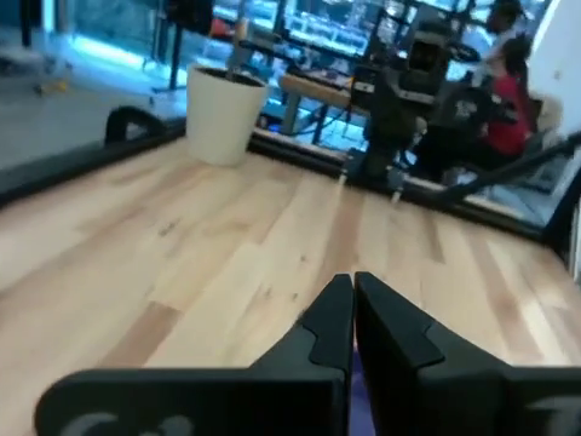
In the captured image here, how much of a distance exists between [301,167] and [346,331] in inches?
27.82

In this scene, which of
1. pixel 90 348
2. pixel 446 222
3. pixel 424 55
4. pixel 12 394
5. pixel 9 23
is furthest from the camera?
pixel 9 23

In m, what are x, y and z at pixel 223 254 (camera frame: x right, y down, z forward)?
(-0.073, 0.040, 0.434)

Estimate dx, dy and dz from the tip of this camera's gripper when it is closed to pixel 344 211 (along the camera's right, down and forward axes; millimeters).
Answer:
(69, -31, 516)

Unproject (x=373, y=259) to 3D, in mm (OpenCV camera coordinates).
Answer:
(109, 55, 506)

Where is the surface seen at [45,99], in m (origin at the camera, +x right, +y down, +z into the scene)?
(-2.041, -0.985, 3.396)

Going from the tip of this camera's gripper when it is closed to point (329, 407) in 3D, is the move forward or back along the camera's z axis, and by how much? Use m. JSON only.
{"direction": "back", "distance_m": 0.073}

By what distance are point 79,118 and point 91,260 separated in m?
3.319

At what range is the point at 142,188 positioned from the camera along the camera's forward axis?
528 millimetres

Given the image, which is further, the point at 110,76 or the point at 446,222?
the point at 110,76

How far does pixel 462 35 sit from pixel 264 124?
2234 millimetres

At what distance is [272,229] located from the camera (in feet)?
1.683

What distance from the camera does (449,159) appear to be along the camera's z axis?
2.285m

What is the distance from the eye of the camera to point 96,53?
465.0 centimetres

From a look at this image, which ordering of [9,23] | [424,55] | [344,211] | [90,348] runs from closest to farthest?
[90,348] → [424,55] → [344,211] → [9,23]

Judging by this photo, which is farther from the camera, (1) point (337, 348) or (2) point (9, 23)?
(2) point (9, 23)

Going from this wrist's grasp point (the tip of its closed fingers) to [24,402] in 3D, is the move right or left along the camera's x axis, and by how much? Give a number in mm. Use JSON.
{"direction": "left", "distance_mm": 177}

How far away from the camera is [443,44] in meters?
0.529

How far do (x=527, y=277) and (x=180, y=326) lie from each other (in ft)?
1.679

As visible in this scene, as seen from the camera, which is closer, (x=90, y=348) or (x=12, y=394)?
(x=12, y=394)

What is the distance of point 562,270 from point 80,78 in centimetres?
447.2

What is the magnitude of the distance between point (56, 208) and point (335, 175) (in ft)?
1.556

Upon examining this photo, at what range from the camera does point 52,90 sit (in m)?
3.664

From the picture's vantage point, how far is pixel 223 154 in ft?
2.181

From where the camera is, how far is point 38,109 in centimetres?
315.5

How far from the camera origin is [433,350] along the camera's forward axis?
2.42 inches

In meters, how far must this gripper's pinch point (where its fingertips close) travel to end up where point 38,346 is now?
0.266
